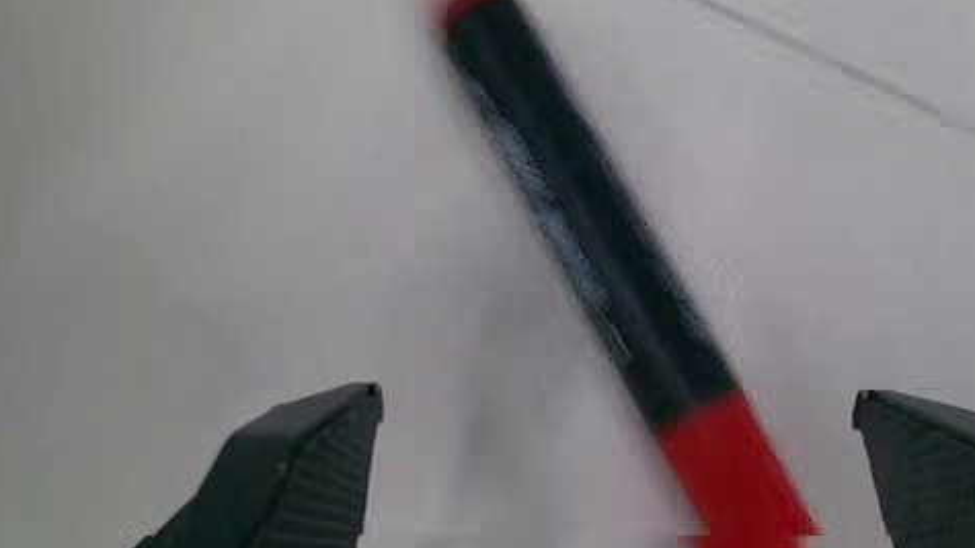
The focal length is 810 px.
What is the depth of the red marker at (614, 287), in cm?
15.7
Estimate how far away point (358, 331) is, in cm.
14.6
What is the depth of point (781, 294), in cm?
16.6
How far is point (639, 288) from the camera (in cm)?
14.9
